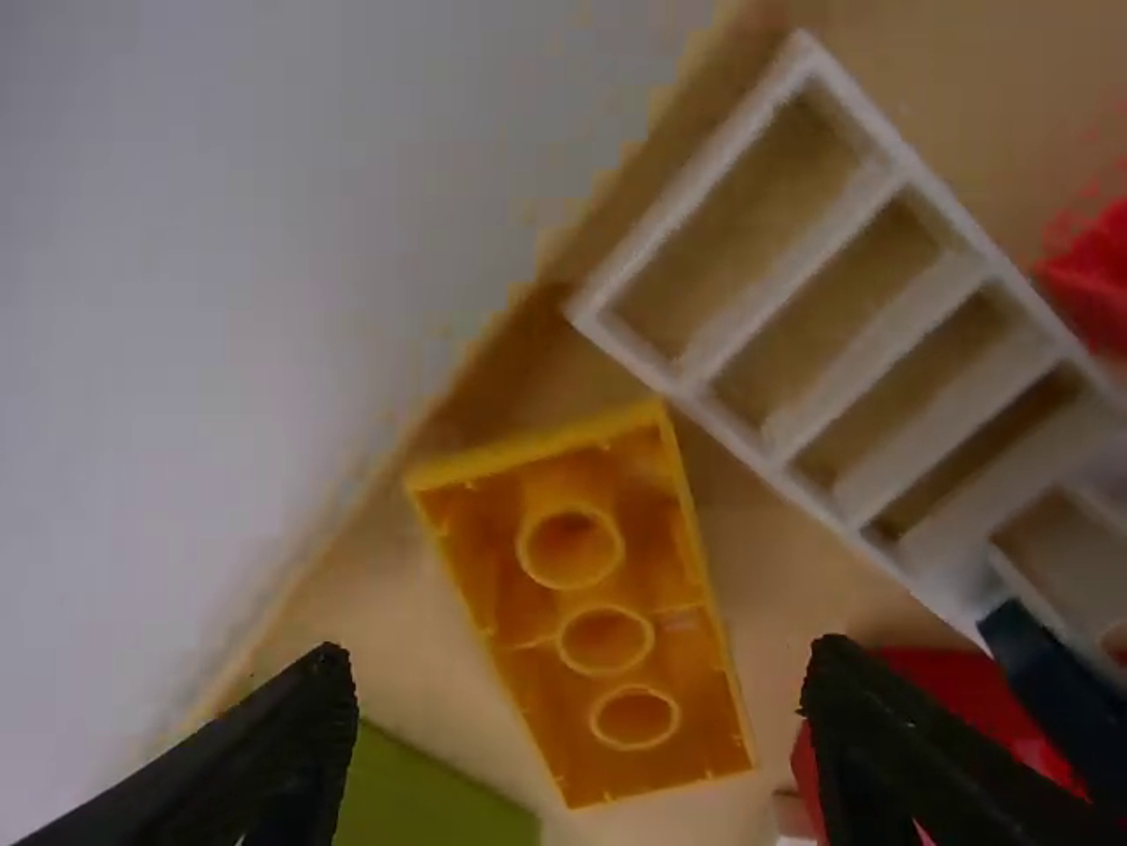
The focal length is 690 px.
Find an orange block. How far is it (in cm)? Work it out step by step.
Pixel: (620, 608)
Endpoints: (485, 645), (706, 584)
Apparent size = √((706 − 485)² + (645 − 584)²) = 229 px
True size ≈ 3.2 cm
Distance from the camera = focal length × true size ÷ apparent size = 690 × 3.2 ÷ 229 = 9.6 cm
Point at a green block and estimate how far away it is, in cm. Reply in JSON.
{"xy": [425, 795], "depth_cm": 13.5}
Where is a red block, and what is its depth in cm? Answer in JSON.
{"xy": [979, 693], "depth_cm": 12.4}
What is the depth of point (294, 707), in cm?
7.6
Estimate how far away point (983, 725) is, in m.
0.119
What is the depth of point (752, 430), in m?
0.102
